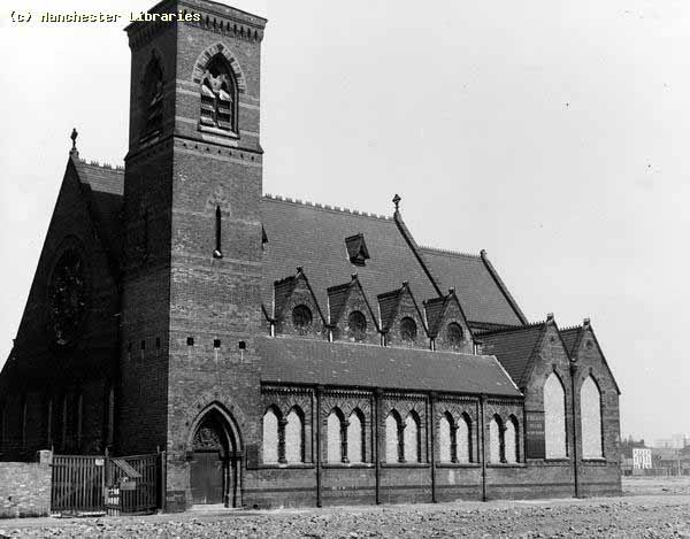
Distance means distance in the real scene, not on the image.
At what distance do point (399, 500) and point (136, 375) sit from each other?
12901 mm

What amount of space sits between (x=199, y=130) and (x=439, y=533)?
64.1 ft

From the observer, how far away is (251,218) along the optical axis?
43.3 metres

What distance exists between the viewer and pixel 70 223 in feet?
156

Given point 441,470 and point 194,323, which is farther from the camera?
point 441,470

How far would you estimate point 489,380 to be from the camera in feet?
173

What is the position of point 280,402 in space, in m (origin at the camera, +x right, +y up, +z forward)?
(-2.61, -5.37, 43.41)

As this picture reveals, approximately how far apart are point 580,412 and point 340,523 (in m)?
25.1

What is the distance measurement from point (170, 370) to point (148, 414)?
6.66 ft

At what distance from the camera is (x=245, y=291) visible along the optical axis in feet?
140

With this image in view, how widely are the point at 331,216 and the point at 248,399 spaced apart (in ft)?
51.2

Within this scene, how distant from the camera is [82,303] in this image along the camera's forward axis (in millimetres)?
46094

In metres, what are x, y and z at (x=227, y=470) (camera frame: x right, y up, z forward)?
(-4.51, -7.70, 41.28)

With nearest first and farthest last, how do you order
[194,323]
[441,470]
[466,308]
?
1. [194,323]
2. [441,470]
3. [466,308]

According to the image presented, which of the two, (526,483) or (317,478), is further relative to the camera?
(526,483)

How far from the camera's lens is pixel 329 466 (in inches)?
1748

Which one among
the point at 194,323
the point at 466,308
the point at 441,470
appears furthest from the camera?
the point at 466,308

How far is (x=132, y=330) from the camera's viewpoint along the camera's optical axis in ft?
139

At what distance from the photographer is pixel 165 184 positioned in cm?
4191

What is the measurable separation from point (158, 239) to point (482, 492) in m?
19.7

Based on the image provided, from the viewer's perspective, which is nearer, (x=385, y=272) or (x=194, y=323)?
(x=194, y=323)

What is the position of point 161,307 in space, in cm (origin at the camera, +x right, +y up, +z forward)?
(-695, -144, 4088)

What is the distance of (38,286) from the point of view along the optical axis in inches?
1953
